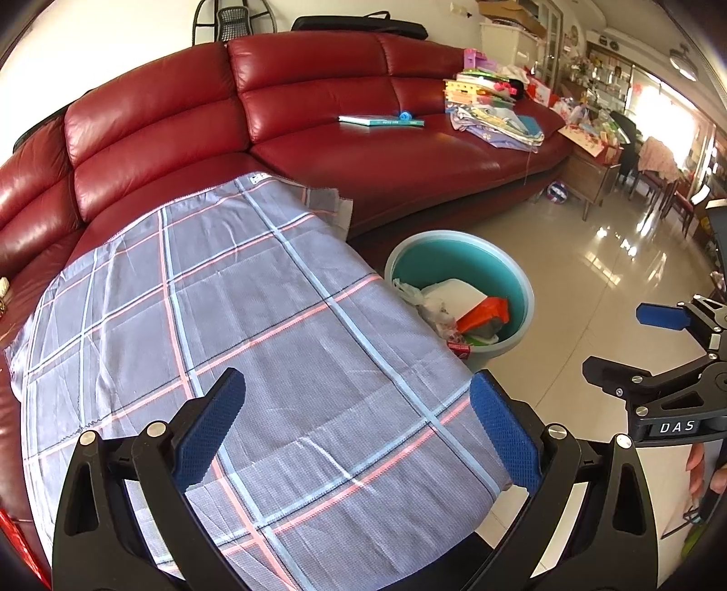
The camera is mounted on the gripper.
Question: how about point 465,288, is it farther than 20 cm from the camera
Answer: yes

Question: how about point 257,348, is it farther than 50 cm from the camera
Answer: no

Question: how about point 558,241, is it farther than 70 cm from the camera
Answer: yes

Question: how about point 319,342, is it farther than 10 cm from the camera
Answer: yes

